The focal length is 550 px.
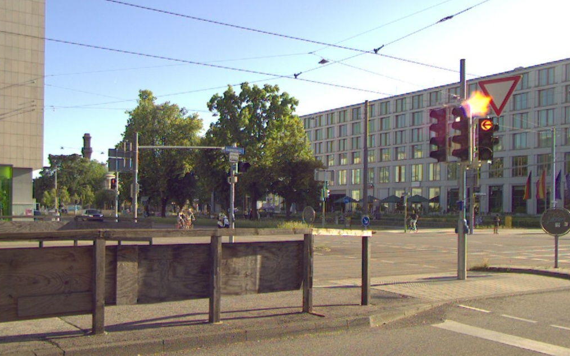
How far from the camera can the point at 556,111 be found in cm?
8605

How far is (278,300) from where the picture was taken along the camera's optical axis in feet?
25.8

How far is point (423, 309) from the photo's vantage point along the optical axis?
8.17 meters

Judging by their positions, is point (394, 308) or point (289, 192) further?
point (289, 192)

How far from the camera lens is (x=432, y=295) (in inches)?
360

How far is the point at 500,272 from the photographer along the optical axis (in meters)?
12.4

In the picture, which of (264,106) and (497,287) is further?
(264,106)

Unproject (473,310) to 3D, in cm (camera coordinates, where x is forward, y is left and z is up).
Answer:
(833, -268, -186)

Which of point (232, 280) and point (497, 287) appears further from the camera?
point (497, 287)

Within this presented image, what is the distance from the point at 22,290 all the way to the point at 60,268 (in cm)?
42

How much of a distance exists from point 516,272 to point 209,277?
851cm

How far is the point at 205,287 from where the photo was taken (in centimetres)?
637

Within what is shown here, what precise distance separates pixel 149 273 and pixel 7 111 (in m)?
35.2

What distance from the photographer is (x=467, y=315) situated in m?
7.96

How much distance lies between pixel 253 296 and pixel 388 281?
3.32 m

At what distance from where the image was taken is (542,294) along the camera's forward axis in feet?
32.5

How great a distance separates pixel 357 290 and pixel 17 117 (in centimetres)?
3468

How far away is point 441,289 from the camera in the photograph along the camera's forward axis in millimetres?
10041

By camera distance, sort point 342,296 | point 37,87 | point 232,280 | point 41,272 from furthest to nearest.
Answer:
point 37,87, point 342,296, point 232,280, point 41,272

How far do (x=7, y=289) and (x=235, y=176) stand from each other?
217 feet

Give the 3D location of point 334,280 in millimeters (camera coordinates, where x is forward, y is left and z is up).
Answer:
(10560, -909, -1860)

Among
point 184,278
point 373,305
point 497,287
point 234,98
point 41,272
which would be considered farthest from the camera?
point 234,98

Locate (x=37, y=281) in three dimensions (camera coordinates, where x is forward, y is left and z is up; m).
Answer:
(5.16, 2.45, -0.98)
